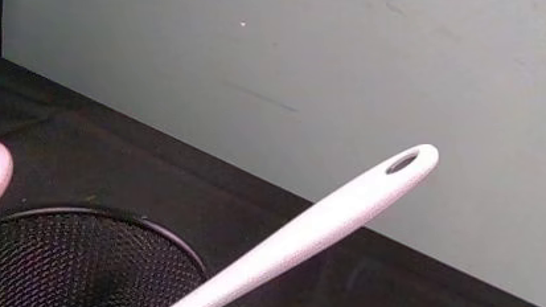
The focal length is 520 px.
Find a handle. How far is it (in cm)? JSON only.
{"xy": [368, 195], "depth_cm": 15.2}
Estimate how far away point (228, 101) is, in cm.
79.0
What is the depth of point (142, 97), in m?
0.836
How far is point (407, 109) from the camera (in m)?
0.710
